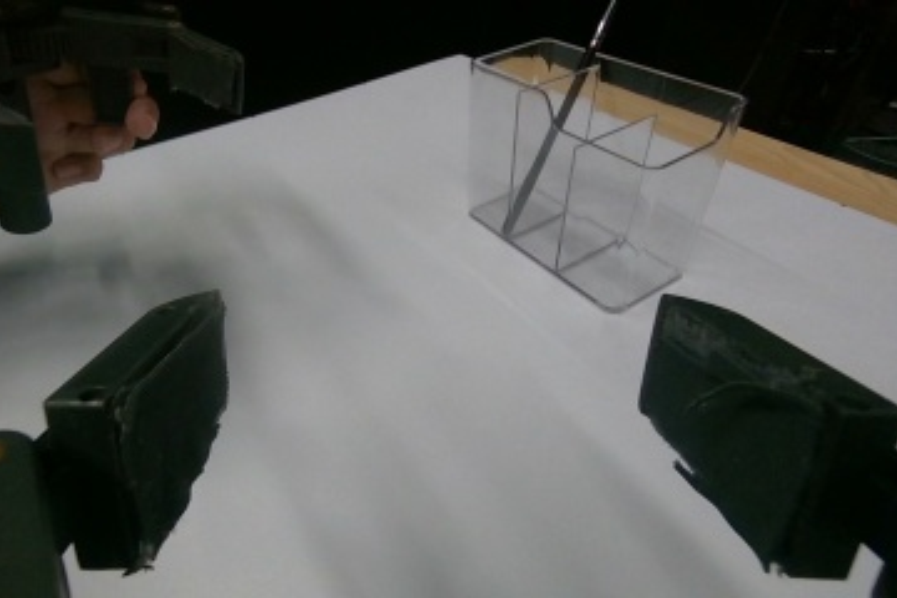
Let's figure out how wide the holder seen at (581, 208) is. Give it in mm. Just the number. 131
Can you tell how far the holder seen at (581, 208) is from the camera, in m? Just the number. 0.271
